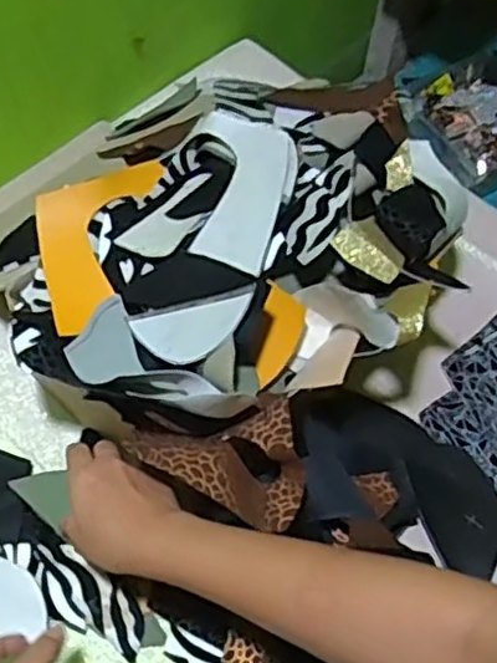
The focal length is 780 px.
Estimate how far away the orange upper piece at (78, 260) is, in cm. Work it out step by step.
Edge pixels: (134, 165), (63, 337)
Actual size ≈ 14.2 cm
Apparent size = √((134 - 63)² + (337 - 165)²) = 186 px
Distance = focal length · actual size / apparent size = 780 · 14.2 / 186 = 59.5 cm
